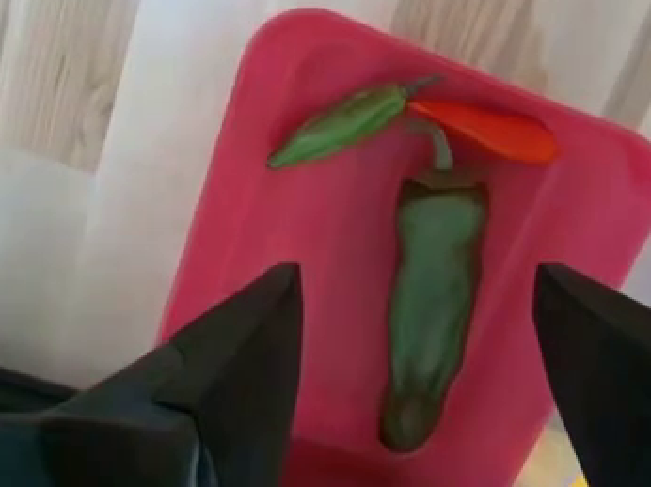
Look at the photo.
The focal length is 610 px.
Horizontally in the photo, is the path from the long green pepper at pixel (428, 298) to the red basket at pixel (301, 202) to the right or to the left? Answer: Left
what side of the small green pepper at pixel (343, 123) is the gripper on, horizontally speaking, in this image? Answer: Right
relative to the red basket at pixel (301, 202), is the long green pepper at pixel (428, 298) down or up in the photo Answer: Down
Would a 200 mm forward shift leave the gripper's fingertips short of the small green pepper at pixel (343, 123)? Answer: No
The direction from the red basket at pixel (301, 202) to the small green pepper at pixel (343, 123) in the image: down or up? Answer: Up
